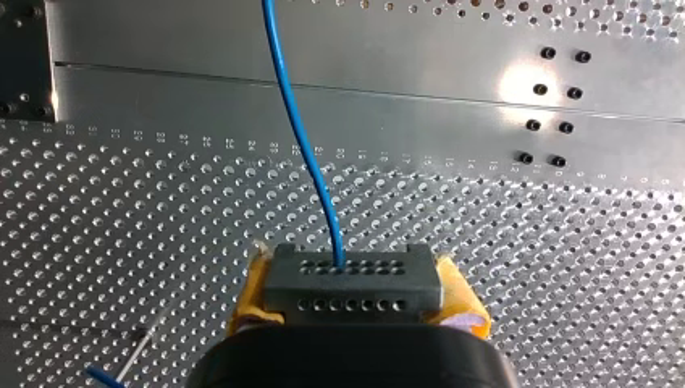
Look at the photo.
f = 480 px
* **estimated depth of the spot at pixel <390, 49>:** 41.1 cm
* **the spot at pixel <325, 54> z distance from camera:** 41.1 cm
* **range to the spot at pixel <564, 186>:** 45.0 cm
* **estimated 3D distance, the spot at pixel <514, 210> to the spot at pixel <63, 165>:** 41.4 cm
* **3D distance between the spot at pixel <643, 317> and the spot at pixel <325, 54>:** 40.7 cm
